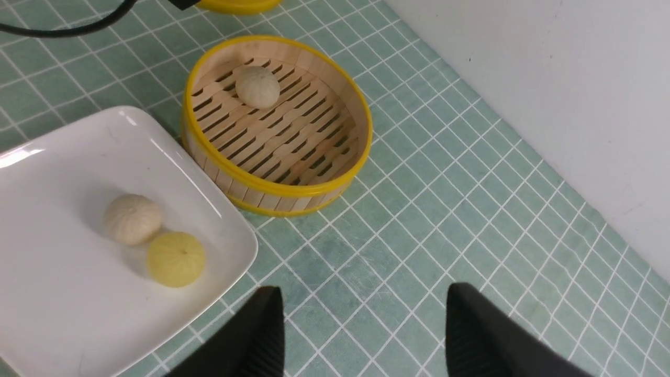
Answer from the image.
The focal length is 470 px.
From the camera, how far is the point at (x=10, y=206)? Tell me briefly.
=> The point at (x=10, y=206) is at a depth of 17.9 inches.
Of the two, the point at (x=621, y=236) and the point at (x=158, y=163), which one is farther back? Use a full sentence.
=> Seen from the camera, of the point at (x=621, y=236) and the point at (x=158, y=163) the further one is the point at (x=621, y=236).
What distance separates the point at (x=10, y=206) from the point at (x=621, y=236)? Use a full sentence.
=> The vector from the point at (x=10, y=206) to the point at (x=621, y=236) has a length of 32.8 inches.
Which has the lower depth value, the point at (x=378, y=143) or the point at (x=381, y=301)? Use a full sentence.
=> When the point at (x=378, y=143) and the point at (x=381, y=301) are compared by distance to the camera, the closer is the point at (x=381, y=301).
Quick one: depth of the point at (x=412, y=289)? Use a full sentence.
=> The point at (x=412, y=289) appears at a camera distance of 23.0 inches.
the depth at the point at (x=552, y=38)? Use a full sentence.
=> Relative to the camera, the point at (x=552, y=38) sits at a depth of 26.6 inches.
